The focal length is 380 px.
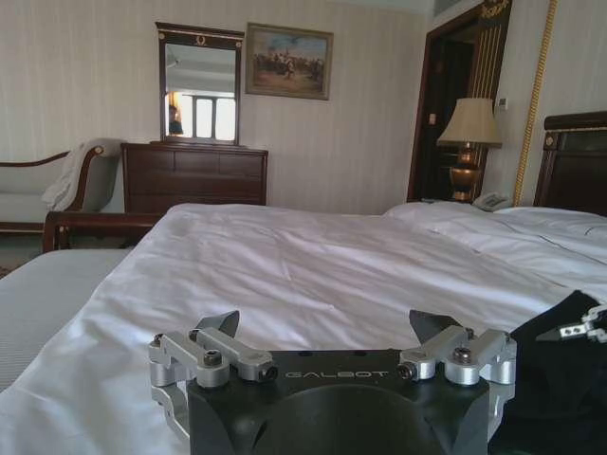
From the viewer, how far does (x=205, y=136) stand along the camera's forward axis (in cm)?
341.7

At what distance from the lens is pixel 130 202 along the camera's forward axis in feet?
9.823

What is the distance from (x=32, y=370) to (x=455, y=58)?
3.973m

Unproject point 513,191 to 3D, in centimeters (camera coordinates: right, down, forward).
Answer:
(140.7, -28.2, 251.5)

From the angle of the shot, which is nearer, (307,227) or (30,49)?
(307,227)

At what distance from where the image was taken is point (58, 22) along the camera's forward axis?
3.017 metres

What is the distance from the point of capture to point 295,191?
3.740 metres

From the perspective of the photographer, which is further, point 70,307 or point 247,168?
point 247,168

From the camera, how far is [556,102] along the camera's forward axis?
220.6cm

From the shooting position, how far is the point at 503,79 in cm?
263.3

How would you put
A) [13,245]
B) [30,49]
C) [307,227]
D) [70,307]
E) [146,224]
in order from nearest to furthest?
[70,307] → [307,227] → [146,224] → [13,245] → [30,49]

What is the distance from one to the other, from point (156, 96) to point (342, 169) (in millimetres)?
1860

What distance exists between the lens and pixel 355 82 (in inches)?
143.01

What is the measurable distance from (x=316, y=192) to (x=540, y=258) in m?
2.830

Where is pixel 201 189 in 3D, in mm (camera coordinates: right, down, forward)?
(-857, -360, 3091)

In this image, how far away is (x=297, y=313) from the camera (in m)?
0.674

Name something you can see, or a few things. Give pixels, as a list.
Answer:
- black clothes (555, 360)

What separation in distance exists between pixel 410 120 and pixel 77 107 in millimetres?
3098
